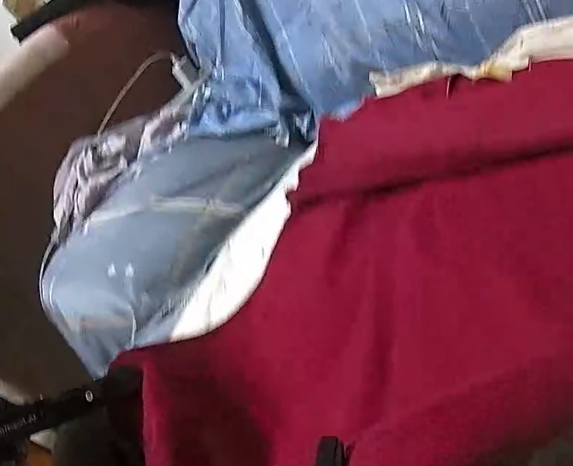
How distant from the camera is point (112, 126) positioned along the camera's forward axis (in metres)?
0.853

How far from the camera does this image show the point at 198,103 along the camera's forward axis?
0.782 m

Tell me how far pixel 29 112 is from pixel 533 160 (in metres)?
0.852

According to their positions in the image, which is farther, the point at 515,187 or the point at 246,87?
the point at 246,87

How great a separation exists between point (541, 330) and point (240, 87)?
66.3 cm

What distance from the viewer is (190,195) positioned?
0.668 m

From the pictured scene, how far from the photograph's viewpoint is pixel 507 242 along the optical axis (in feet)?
0.777

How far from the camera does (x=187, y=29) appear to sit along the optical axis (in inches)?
30.99

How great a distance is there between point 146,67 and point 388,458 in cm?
93.7

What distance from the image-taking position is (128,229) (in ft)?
2.105

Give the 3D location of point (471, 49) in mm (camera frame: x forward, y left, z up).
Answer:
(486, -209, 231)

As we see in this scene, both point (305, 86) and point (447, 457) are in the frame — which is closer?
point (447, 457)

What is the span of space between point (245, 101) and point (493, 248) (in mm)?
571

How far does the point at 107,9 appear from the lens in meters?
0.836

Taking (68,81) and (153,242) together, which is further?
(68,81)

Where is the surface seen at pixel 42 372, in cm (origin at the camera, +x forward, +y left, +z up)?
(76.9, 48.8, -24.1)

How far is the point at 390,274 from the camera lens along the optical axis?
28.7 cm

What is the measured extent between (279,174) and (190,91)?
0.291 metres

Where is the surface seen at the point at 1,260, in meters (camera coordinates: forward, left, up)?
(0.738, 0.539, -0.021)

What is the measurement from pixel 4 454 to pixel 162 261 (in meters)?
0.406

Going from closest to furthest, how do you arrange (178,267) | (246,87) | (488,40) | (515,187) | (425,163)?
(515,187)
(425,163)
(488,40)
(178,267)
(246,87)

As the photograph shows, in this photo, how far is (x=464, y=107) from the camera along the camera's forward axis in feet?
1.126

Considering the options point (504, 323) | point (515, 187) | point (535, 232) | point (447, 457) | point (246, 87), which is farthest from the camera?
point (246, 87)
